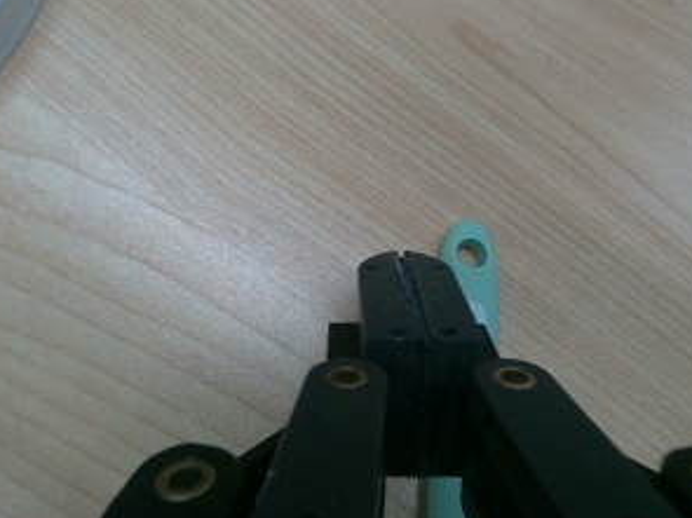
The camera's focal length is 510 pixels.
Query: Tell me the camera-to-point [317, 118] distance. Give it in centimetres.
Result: about 13.3 centimetres
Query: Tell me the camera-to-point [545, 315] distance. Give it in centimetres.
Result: about 12.4 centimetres
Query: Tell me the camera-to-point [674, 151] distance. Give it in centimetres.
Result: about 14.3 centimetres
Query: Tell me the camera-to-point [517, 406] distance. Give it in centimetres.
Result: about 6.5 centimetres
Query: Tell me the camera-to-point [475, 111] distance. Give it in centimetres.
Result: about 13.9 centimetres
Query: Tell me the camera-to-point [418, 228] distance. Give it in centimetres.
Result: about 12.7 centimetres
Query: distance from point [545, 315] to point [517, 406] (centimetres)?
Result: about 6.6 centimetres
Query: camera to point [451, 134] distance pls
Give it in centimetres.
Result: about 13.7 centimetres
